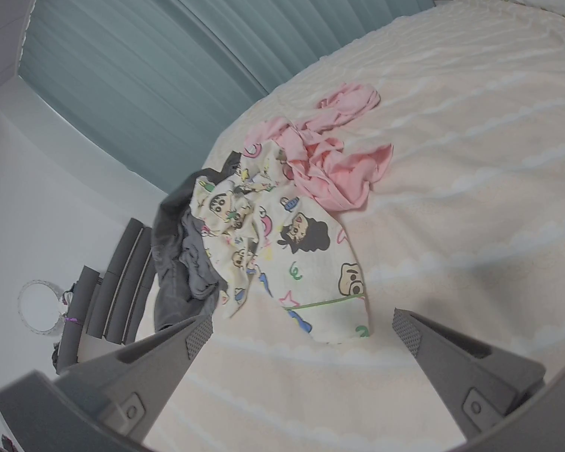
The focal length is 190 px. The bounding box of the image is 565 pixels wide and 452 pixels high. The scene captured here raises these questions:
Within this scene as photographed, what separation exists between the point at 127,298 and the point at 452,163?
2.18 m

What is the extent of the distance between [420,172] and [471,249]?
105mm

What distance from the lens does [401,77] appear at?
11.14 inches

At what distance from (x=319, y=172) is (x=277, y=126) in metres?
0.14

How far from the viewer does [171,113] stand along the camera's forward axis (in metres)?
1.30

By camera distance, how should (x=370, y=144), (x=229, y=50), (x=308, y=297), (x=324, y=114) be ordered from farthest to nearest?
(x=229, y=50) > (x=324, y=114) > (x=370, y=144) > (x=308, y=297)

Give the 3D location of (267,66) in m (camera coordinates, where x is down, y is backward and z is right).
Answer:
(-1.009, -1.004, -0.116)

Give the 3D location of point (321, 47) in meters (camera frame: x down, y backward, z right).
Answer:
(-1.076, -0.878, 0.213)

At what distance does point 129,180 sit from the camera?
1768 mm

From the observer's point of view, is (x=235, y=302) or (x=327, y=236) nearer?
(x=327, y=236)

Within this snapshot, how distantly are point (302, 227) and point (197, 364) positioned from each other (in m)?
0.28

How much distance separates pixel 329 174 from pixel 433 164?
0.13 metres

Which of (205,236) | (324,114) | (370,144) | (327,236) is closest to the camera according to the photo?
(327,236)

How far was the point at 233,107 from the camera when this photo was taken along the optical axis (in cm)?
125.4

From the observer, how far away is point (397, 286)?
15.2 centimetres

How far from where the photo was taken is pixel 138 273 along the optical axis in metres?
1.61

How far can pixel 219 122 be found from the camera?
1.36 m

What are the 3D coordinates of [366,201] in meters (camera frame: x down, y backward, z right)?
(-0.029, -0.212, 0.098)

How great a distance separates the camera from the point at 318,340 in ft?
0.56

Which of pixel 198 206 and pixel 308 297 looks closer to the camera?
pixel 308 297

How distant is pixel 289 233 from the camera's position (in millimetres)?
228

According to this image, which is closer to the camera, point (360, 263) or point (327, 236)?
point (360, 263)

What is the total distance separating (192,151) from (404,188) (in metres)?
1.83
